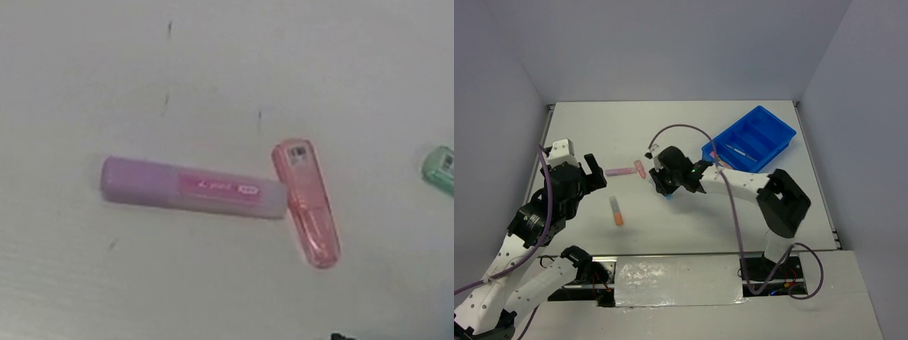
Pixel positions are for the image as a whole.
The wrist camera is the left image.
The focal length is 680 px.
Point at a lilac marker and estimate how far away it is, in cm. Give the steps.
Position in the image: (192, 187)
Opposite edges: (100, 178), (285, 200)
Apparent span = √((285 - 100)² + (200 - 178)²) = 186 px
Physical span ≈ 11.7 cm
Distance = focal length · physical span / apparent span = 680 · 11.7 / 186 = 42.8 cm
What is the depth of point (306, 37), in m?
0.476
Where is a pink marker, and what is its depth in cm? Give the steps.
Position in the image: (308, 204)
Opposite edges: (288, 139), (330, 265)
Apparent span = √((330 - 288)² + (265 - 139)²) = 133 px
Physical span ≈ 8.5 cm
Distance = focal length · physical span / apparent span = 680 · 8.5 / 133 = 43.5 cm
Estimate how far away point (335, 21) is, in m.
0.484
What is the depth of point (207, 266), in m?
0.421
